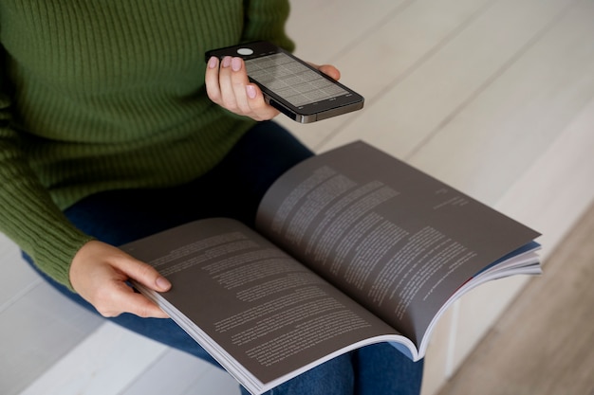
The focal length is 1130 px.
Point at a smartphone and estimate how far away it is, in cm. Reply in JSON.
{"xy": [291, 82], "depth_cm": 81.4}
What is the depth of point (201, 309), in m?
0.74
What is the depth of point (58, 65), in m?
0.85
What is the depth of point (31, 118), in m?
0.88
